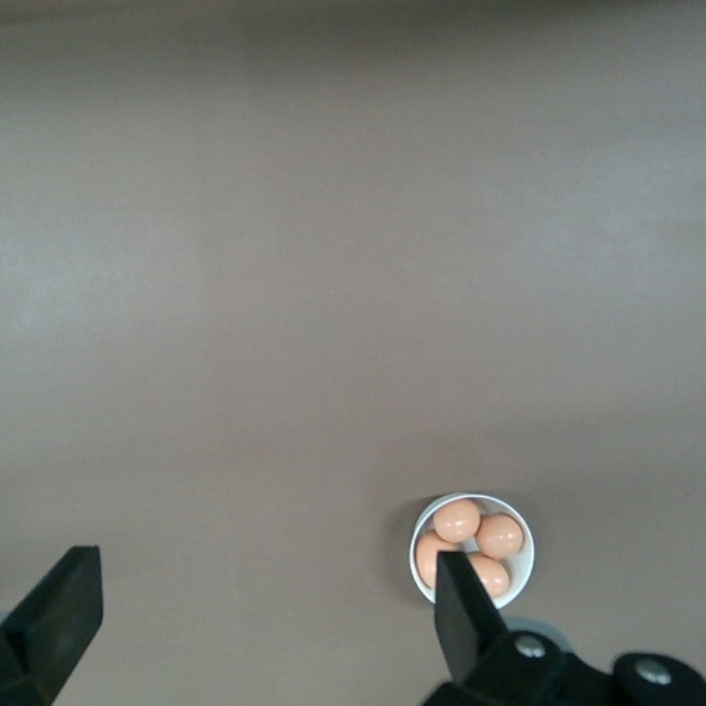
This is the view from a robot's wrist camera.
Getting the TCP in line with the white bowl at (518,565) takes 21.0 centimetres to the right and 18.0 centimetres down.
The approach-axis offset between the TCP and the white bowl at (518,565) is 34.9 centimetres.
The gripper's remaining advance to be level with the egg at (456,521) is 34.7 centimetres.
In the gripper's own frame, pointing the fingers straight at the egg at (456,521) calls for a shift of 14.9 centimetres to the right and 13.5 centimetres down.
